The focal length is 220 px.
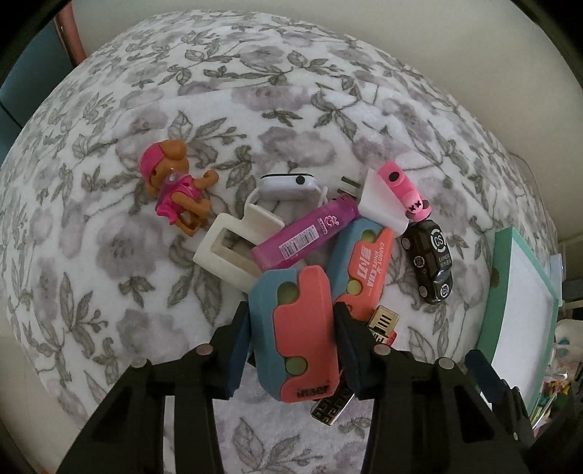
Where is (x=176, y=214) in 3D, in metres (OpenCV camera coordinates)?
(-0.071, -0.022, 0.126)

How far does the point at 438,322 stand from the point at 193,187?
0.744 feet

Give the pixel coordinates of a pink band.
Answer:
[400,190]

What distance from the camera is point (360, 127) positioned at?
0.189 m

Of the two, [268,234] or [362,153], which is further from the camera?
[362,153]

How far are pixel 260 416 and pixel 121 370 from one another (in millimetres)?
116

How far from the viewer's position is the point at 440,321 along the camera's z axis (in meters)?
0.163

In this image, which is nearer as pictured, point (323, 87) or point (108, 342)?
point (108, 342)

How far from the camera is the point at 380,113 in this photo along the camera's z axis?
193mm

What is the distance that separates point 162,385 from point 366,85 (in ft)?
1.068

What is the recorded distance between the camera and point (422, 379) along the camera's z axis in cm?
6.1

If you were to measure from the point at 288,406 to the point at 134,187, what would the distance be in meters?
0.214

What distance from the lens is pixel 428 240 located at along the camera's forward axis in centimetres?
14.9

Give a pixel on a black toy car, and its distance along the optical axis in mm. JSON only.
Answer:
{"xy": [431, 266], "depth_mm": 149}

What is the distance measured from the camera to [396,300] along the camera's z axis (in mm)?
161

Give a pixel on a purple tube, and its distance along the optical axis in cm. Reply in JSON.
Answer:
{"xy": [306, 230], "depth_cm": 12.5}

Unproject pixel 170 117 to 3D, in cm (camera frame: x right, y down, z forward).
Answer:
(-11.7, -13.0, 16.6)

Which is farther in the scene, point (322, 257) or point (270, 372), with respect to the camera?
point (322, 257)

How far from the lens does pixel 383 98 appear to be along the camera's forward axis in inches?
8.24

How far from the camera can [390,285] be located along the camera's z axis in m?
0.163

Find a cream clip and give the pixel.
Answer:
(233, 252)

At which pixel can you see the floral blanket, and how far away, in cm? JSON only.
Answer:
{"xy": [182, 91], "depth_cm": 18.1}

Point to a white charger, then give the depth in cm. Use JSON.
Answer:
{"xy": [288, 182], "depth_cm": 13.6}
